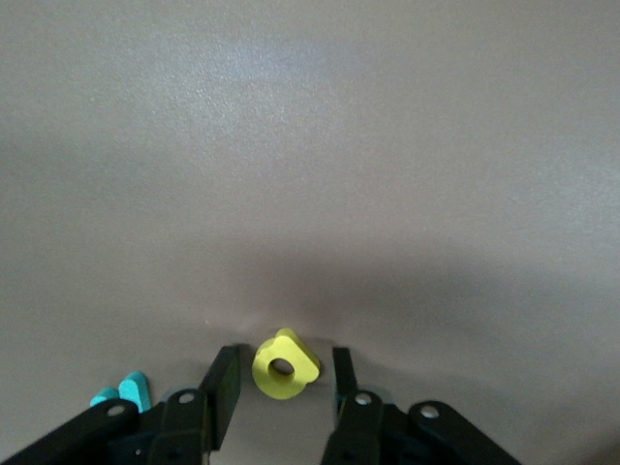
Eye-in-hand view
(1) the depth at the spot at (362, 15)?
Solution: 14.5 cm
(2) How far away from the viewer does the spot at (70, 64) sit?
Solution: 15.1 cm
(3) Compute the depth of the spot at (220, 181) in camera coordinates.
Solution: 15.4 cm
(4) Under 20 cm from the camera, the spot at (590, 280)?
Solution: Yes
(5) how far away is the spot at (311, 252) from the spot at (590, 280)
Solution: 11.6 cm
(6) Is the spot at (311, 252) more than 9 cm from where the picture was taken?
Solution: Yes
